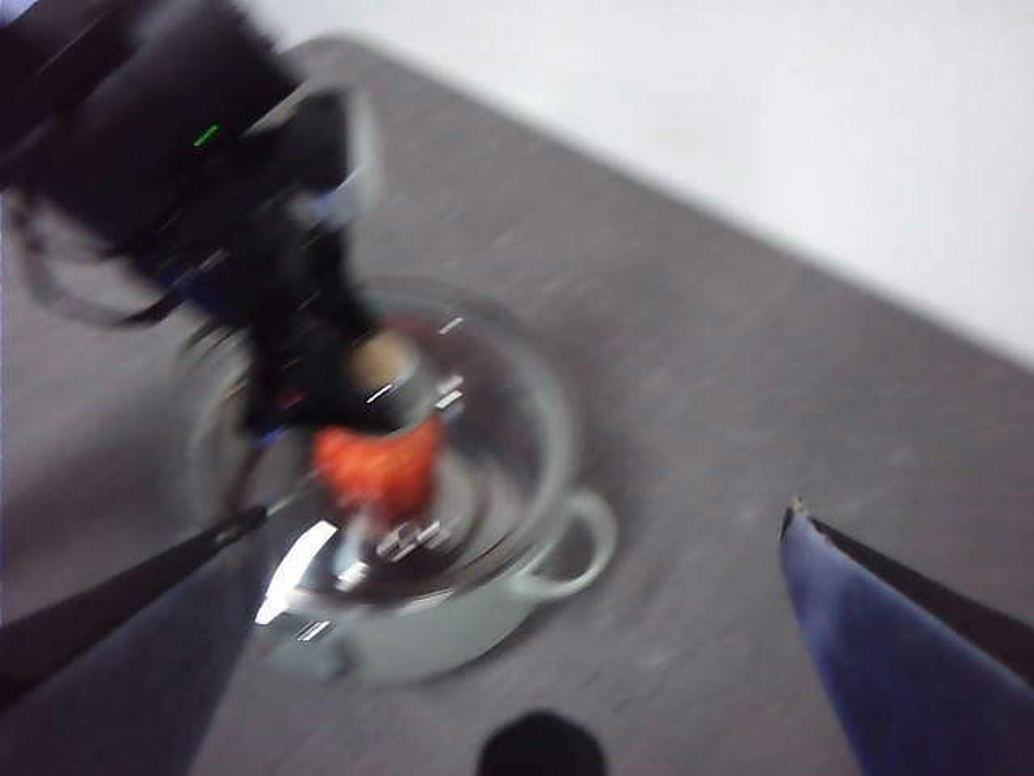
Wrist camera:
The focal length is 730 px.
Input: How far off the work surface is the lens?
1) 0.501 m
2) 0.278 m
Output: 1
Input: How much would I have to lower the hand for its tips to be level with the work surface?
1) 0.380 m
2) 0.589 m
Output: 1
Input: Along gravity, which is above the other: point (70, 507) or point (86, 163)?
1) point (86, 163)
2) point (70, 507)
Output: 1
